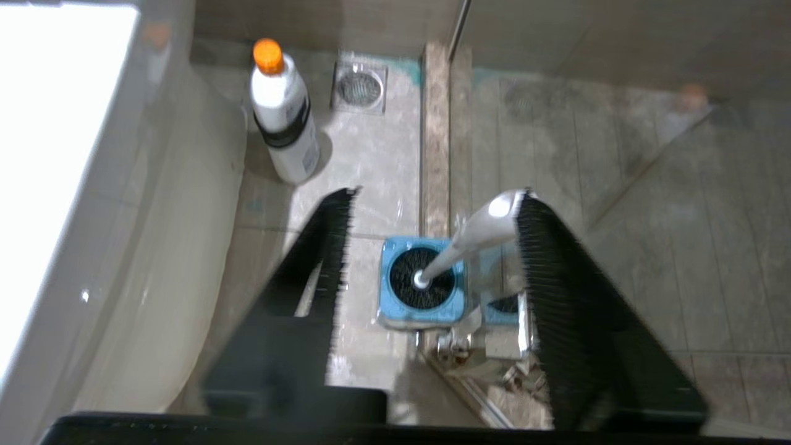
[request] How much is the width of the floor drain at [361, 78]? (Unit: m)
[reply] 0.098 meters, roughly.
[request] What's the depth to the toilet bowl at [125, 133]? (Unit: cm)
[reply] It's about 27.0 centimeters away.
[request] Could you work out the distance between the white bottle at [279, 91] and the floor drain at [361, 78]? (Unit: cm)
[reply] The distance is about 33.0 centimeters.
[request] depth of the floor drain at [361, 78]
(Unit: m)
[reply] Depth: 0.771 meters.
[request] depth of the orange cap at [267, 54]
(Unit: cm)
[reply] 44.4 centimeters or so.
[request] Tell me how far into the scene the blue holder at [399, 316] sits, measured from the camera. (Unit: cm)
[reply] It's roughly 47.3 centimeters from the lens.
